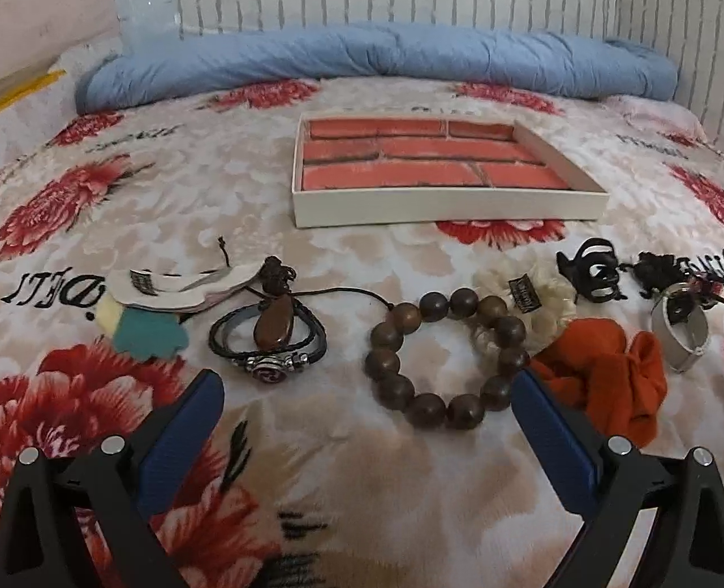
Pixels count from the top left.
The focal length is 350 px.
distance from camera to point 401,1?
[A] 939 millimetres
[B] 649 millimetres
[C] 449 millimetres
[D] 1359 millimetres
A
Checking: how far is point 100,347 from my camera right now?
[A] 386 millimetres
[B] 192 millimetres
B
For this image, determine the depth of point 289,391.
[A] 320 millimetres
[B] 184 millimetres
B
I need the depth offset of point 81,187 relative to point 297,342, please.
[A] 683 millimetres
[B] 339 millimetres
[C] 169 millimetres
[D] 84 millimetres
C
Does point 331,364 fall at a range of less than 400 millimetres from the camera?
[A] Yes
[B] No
A
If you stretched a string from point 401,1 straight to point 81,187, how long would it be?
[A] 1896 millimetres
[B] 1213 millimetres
B
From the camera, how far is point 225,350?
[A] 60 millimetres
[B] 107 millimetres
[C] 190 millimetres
C
